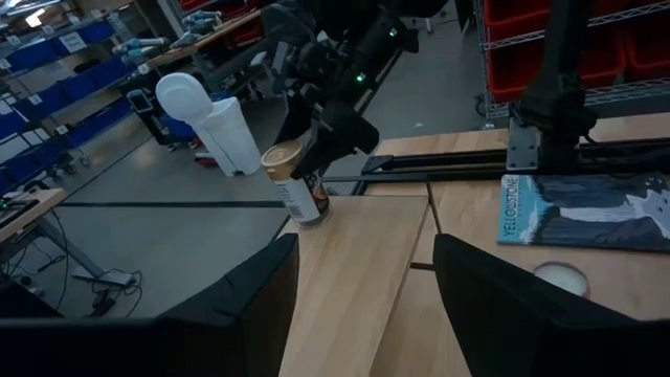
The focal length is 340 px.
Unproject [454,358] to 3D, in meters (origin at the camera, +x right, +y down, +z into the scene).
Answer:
(0.143, 0.203, 0.410)

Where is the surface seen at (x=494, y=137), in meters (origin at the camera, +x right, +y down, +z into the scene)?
(0.343, -0.118, 0.735)

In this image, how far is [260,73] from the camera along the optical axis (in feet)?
12.725

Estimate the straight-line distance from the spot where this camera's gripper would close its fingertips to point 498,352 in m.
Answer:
0.047

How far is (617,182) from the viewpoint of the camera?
1.716 ft

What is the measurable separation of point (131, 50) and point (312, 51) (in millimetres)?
3874

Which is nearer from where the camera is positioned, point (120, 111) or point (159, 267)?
point (159, 267)

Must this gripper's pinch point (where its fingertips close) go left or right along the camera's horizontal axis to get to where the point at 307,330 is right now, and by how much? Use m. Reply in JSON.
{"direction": "left", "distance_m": 0.040}

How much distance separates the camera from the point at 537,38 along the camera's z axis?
1630 mm

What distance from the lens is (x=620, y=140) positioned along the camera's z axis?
0.587 meters

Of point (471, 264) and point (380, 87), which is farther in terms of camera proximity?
point (380, 87)

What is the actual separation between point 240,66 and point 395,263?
3.522 metres

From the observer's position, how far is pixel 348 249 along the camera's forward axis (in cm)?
41.2

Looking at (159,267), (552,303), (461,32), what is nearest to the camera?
(552,303)

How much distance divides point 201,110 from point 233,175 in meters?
0.648

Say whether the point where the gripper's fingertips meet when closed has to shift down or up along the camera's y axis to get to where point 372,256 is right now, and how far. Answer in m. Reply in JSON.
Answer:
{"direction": "down", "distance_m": 0.055}

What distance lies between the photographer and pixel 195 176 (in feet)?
10.484

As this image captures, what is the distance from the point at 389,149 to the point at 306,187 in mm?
469

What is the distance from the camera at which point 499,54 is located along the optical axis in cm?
175.7

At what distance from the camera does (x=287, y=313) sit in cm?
9.1

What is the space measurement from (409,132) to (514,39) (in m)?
1.037

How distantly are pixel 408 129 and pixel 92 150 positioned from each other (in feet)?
15.395

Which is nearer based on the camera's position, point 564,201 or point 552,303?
point 552,303

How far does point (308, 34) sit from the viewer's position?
366 mm

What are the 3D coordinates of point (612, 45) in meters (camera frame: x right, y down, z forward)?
(1.329, -0.706, 1.616)

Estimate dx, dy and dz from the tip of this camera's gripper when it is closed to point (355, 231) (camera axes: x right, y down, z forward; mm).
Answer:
(13, 32, 324)

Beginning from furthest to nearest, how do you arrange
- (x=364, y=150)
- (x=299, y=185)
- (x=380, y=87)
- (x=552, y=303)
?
(x=380, y=87)
(x=299, y=185)
(x=364, y=150)
(x=552, y=303)
